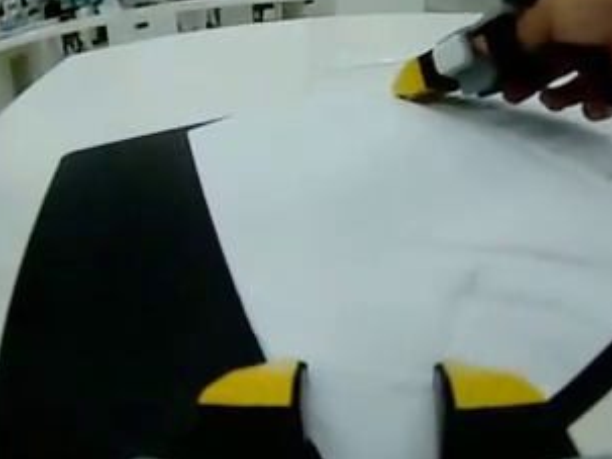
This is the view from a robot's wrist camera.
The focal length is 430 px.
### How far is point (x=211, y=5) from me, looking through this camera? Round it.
About 219 cm from the camera.

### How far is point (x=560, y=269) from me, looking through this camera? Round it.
About 15 cm from the camera.

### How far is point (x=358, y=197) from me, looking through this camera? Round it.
About 21 cm from the camera.

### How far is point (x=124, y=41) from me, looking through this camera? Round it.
About 195 cm from the camera.

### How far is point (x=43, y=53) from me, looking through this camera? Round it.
About 271 cm from the camera.

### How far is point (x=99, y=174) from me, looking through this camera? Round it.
About 27 cm from the camera.

